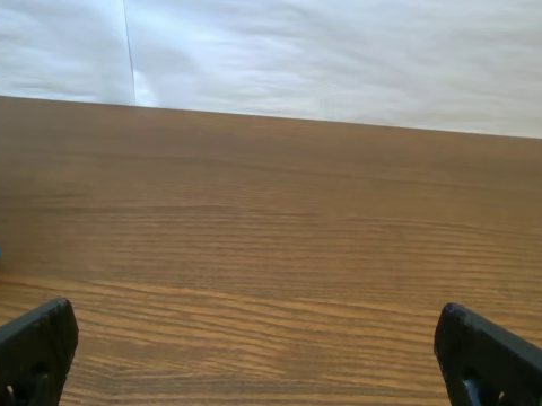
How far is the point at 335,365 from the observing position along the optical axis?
264 mm

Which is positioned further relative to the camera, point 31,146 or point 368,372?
point 31,146

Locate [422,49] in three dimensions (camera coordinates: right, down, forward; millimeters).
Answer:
(223, -227, 555)

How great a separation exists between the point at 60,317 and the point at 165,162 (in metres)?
0.40

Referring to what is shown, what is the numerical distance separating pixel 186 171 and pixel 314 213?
168mm

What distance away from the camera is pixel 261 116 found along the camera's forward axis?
0.61 metres

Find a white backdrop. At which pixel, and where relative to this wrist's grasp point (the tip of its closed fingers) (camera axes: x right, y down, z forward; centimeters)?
(347, 56), offset (11.9, -25.3, 46.7)

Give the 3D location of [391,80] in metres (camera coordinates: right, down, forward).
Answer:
(0.186, -0.190, 0.584)

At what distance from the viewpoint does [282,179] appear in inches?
18.13

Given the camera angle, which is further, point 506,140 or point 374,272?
point 506,140

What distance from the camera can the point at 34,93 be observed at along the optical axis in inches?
24.04

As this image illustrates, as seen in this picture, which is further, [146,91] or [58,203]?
[146,91]

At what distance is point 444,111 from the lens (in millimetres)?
608

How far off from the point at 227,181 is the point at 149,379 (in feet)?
0.83

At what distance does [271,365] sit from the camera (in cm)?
25.9

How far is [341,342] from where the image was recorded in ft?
0.92

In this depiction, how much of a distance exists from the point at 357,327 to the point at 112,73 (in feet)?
1.77

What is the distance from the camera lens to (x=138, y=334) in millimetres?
269
